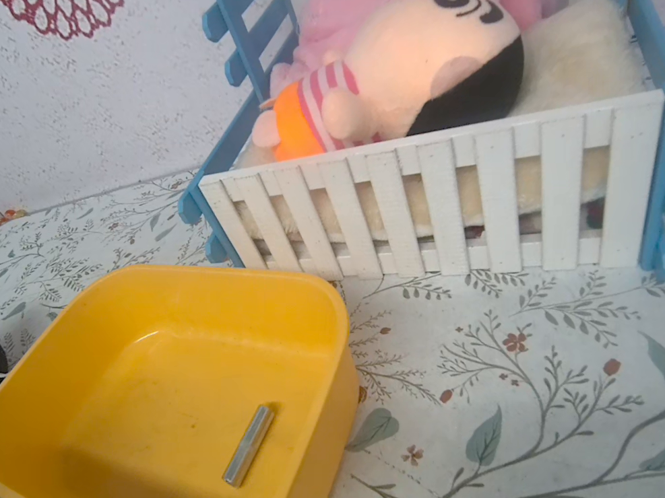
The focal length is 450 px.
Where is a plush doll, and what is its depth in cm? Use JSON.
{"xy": [426, 72], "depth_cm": 27.0}
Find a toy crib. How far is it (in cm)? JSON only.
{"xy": [641, 125], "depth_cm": 21.5}
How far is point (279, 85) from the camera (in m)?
0.40
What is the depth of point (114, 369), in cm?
38.1
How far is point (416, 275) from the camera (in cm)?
32.8
